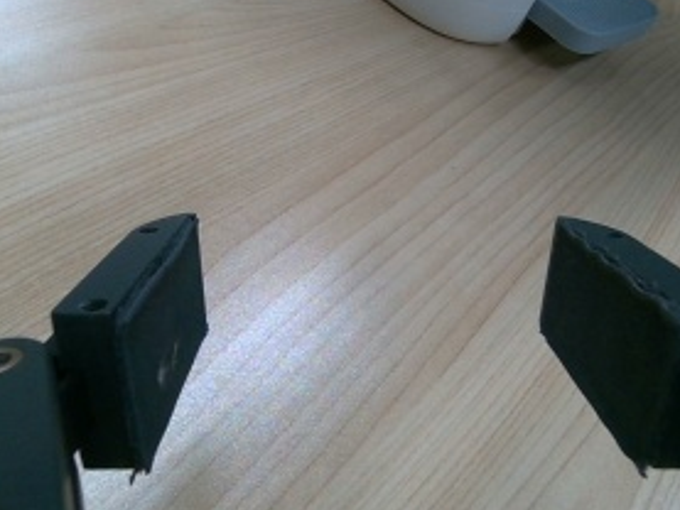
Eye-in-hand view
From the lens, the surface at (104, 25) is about 8.7 in away.
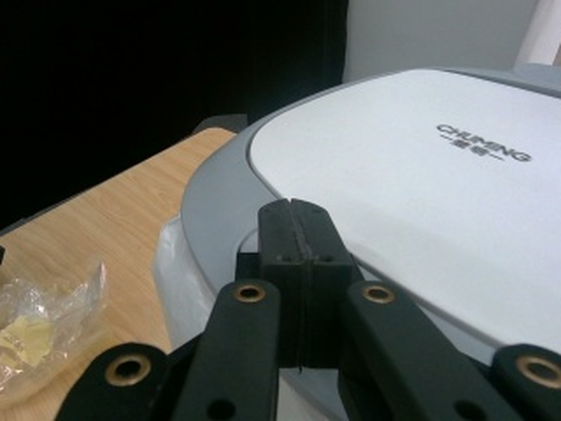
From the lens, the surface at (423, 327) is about 2.5 in away.
